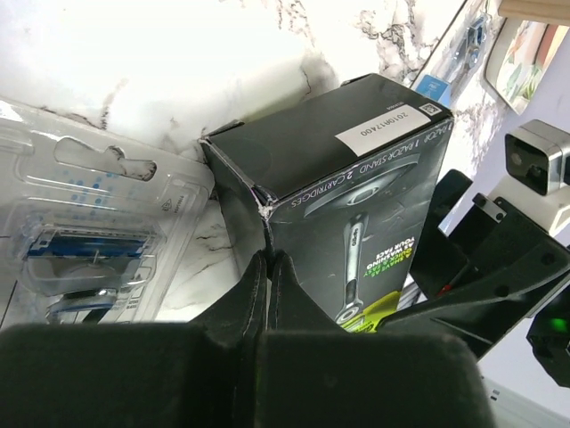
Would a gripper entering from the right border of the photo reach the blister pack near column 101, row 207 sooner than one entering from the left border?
No
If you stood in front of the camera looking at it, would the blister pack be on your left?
No
